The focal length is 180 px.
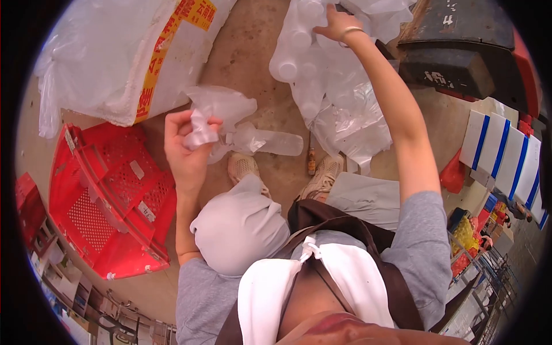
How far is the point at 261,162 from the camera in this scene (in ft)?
1.92

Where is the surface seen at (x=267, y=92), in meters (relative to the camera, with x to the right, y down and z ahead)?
(-0.051, -0.229, 0.490)

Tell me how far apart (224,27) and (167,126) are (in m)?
0.39

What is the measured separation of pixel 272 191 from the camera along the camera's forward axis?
639 millimetres

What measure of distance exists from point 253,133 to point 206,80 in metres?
0.22

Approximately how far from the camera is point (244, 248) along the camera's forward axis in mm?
188

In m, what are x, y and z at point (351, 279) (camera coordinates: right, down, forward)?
(0.066, 0.110, 0.141)

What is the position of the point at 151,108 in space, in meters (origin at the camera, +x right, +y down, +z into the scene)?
(-0.224, -0.101, 0.221)

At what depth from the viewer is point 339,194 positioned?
1.564 ft

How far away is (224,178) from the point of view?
566mm

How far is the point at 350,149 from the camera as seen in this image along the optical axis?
607 mm

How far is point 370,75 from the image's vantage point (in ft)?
0.80

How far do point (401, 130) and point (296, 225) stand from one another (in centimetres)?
28.0

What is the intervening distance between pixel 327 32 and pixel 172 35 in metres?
0.27

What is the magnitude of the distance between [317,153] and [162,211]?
0.54 meters

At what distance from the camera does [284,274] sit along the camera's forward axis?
0.16 meters

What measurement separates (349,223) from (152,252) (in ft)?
1.34

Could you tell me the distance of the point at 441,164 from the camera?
0.73 m
